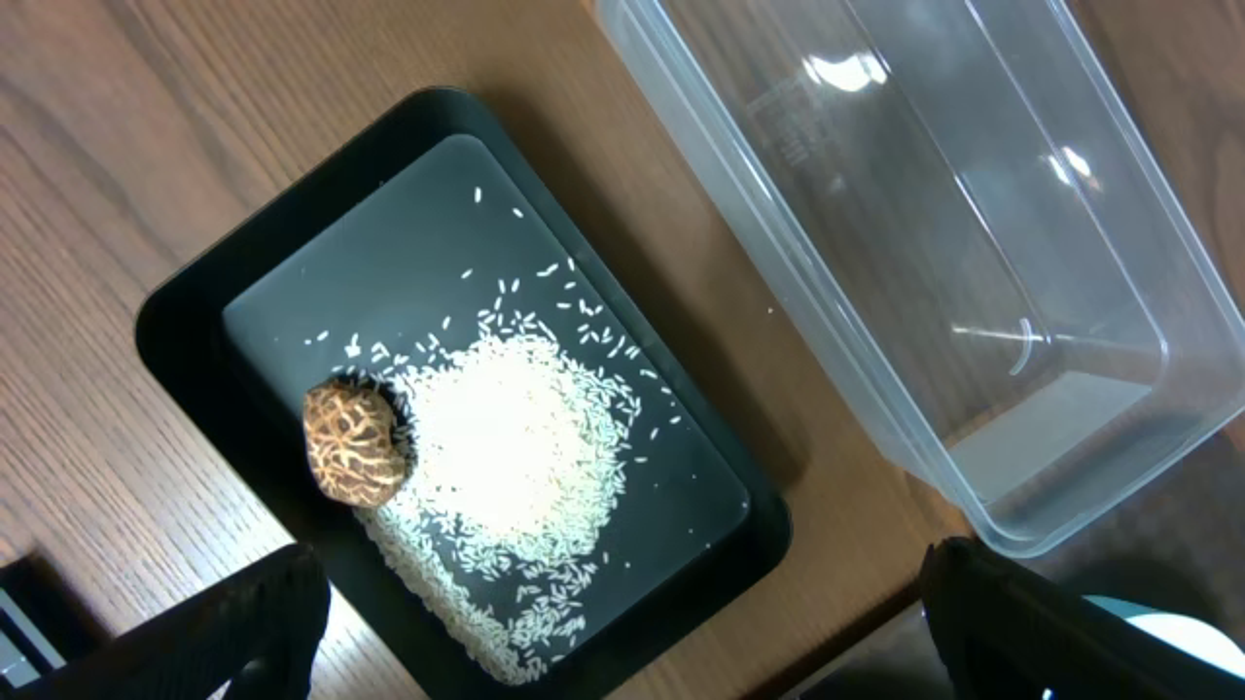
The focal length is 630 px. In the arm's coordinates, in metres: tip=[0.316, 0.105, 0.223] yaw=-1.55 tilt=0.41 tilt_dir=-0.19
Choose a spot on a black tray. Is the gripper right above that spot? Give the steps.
Black tray: pixel (321, 269)
Spot straight below the gripper: (582, 392)
Error right in the picture ~ -0.130 m
Error up in the picture ~ 0.061 m
Picture right, in the arm's axes = (cos(yaw), sin(yaw)) = (cos(-1.55), sin(-1.55)) = (0.021, -1.000)
Picture up, in the arm's axes = (-sin(yaw), cos(yaw)) = (1.000, 0.021)
Move = error right * picture right + error up * picture up = -0.130 * (0.021, -1.000) + 0.061 * (1.000, 0.021) = (0.058, 0.131) m
Target = tip + move = (0.316, 0.105) + (0.058, 0.131) = (0.374, 0.236) m
Distance to move = sqrt(0.058**2 + 0.131**2) = 0.143 m
Lined up (within 0.02 m)? 0.143 >= 0.02, so no
